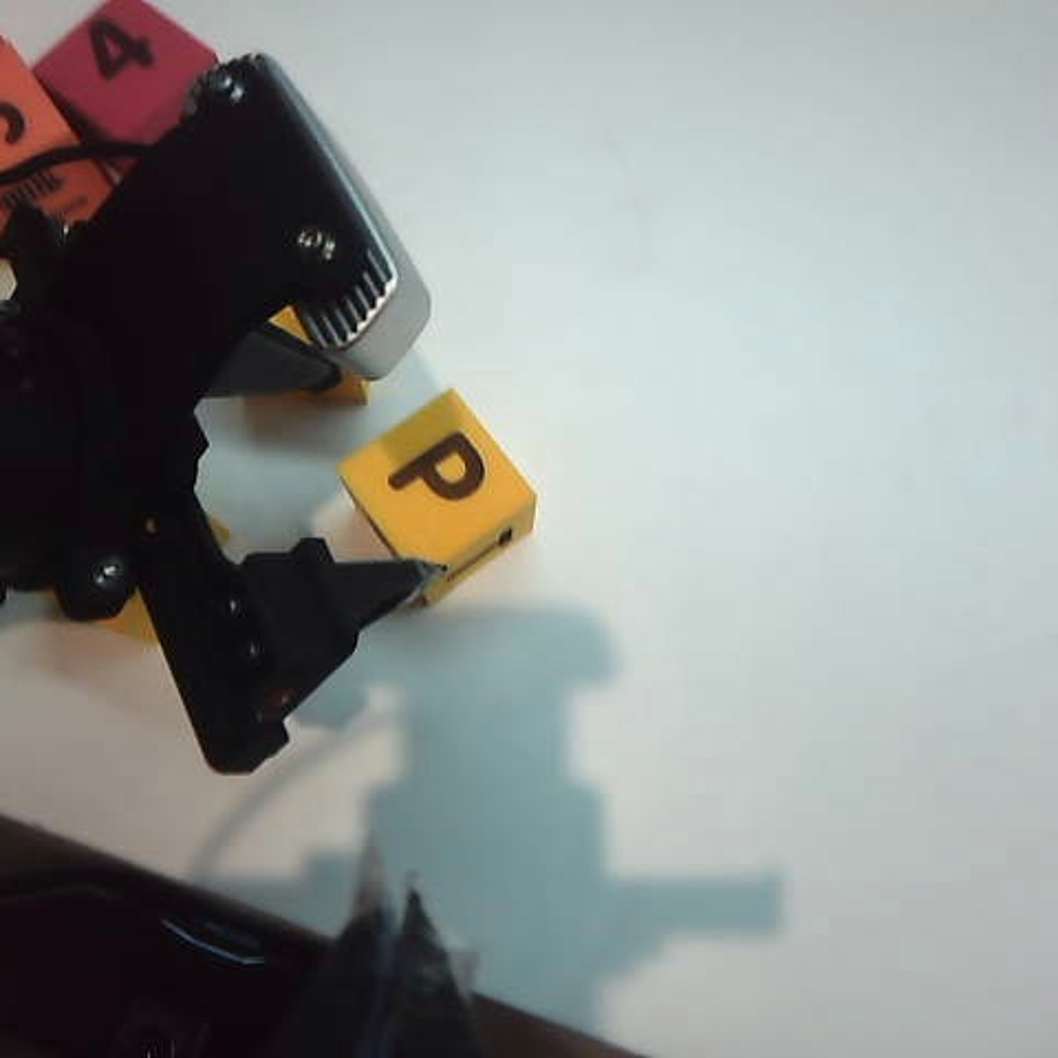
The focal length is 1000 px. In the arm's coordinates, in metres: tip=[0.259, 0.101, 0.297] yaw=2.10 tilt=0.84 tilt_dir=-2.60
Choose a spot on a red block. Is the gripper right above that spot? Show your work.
Red block: at (120, 76)
Going straight down, the gripper lands at: (476, 847)
Error right in the image ≈ -0.140 m
Error up in the image ≈ 0.275 m
Image right, in the arm's axes = (cos(yaw), sin(yaw)) = (cos(2.10), sin(2.10)) = (-0.505, 0.863)
Image up, in the arm's axes = (-sin(yaw), cos(yaw)) = (-0.863, -0.505)
Move = error right × image right + error up × image up = -0.140 × (-0.505, 0.863) + 0.275 × (-0.863, -0.505) = (-0.167, -0.260) m
Goal = tip + move = (0.259, 0.101) + (-0.167, -0.260) = (0.092, -0.159) m
Distance to move = √((-0.167)² + (-0.260)²) = 0.309 m
Lined up (within 0.02 m)? 0.309 ≥ 0.02, so no
